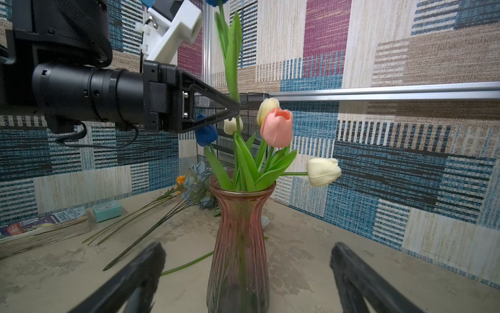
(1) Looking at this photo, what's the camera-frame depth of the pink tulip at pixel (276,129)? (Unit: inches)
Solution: around 6.9 in
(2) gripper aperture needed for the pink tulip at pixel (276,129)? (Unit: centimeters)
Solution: around 3.3 cm
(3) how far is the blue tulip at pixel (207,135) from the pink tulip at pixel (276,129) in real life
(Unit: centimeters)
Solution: around 11.3 cm
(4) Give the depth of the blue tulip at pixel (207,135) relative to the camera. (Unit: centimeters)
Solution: around 24.8 cm
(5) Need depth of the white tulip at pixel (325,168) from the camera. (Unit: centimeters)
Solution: around 24.6 cm
